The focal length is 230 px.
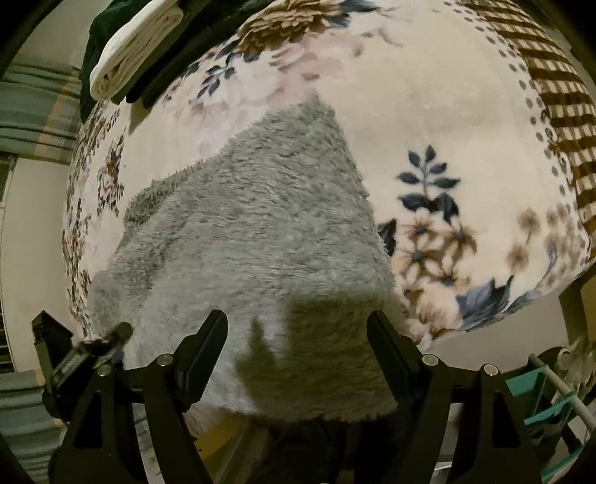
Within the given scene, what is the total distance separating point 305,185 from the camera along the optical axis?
0.510ft

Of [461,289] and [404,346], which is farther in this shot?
[461,289]

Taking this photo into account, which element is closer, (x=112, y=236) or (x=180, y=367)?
(x=180, y=367)

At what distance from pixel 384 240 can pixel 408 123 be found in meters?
0.089

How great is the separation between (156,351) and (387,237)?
11.16 inches

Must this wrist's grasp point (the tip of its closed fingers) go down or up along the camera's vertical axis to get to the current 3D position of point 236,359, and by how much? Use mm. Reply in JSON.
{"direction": "down", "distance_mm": 54}

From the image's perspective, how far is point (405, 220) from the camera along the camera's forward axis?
0.151 m

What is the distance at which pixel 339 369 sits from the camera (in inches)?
5.75

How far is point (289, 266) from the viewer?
162 mm

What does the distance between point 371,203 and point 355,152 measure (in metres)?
0.038

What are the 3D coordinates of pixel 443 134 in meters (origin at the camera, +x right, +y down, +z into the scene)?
(0.107, -0.087, 0.125)

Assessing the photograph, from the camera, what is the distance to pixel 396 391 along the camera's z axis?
73 mm

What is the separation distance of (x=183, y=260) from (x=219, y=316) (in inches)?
4.59

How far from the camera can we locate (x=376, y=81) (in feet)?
0.427

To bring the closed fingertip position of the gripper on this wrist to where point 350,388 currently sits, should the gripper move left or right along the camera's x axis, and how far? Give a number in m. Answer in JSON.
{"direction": "right", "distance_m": 0.037}

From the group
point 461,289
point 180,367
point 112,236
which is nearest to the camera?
point 180,367

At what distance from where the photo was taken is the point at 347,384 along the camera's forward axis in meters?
0.143

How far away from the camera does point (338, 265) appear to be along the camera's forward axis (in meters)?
0.152

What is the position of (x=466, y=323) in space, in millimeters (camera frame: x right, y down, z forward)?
(130, 54, 134)

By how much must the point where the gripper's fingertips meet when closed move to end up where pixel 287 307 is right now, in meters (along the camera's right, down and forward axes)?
(-0.008, 0.002, 0.033)

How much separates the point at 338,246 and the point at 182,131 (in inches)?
8.89

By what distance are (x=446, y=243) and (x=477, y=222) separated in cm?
3.1

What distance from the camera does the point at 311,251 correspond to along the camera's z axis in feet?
0.515

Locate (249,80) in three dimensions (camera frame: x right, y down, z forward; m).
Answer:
(-0.047, -0.172, 0.178)

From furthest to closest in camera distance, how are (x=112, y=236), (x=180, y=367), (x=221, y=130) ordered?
(x=112, y=236)
(x=221, y=130)
(x=180, y=367)

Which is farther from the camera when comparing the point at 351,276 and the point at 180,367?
the point at 351,276

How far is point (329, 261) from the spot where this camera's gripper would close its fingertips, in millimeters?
45
